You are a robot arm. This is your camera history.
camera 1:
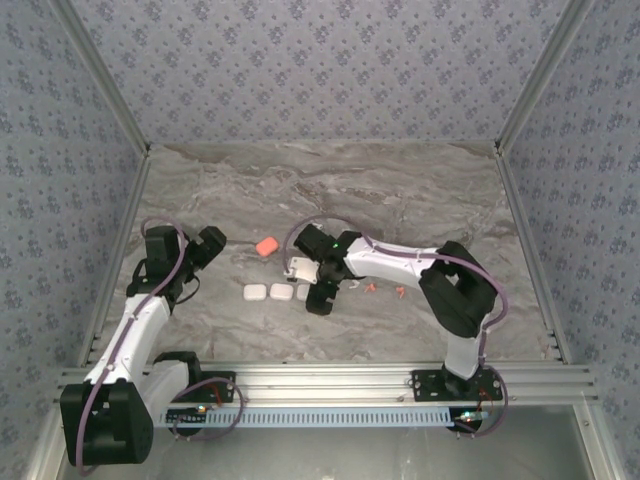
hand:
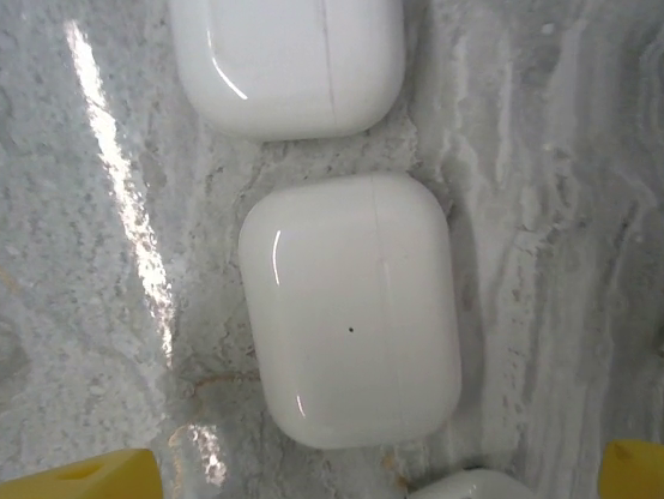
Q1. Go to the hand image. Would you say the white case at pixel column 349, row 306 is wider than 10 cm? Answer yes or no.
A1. No.

